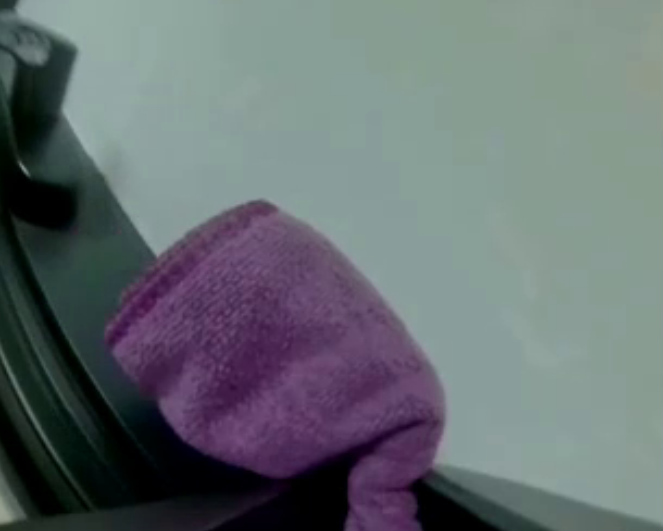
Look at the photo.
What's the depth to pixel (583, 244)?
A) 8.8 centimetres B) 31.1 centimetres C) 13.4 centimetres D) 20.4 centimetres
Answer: A) 8.8 centimetres
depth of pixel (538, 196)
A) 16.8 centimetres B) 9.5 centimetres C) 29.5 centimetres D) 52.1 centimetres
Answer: B) 9.5 centimetres
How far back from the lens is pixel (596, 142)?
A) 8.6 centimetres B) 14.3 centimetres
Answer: A) 8.6 centimetres
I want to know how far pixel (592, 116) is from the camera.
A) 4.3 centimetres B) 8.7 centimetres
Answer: B) 8.7 centimetres
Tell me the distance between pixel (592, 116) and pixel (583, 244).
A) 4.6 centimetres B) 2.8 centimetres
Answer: A) 4.6 centimetres
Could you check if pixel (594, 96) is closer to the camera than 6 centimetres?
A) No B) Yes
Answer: A) No
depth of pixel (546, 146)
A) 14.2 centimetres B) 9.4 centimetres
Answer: B) 9.4 centimetres
